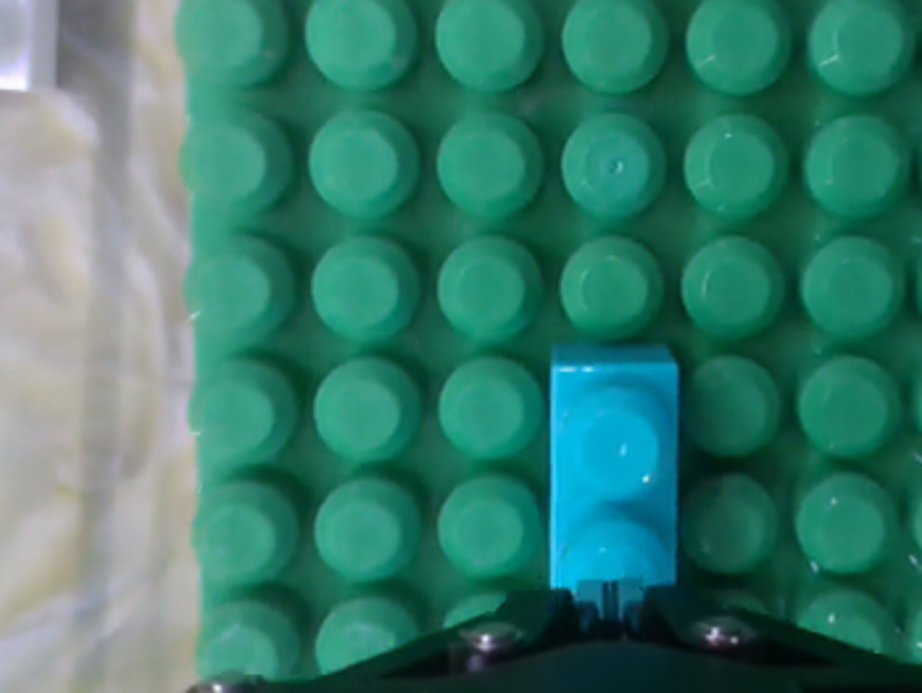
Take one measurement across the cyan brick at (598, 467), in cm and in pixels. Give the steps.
Actual span ~ 3.0 cm
Edges: (551, 467), (678, 467)
Span in the image = 678 - 551 = 127 px
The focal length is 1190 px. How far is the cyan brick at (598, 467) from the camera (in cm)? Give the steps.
Depth = focal length * actual span / span in the image = 1190 * 3.0 / 127 = 28.1 cm
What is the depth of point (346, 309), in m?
0.304
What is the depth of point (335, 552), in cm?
31.1
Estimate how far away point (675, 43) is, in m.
0.307
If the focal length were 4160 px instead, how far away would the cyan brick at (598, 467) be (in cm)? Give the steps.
Depth = focal length * actual span / span in the image = 4160 * 3.0 / 127 = 98.3 cm
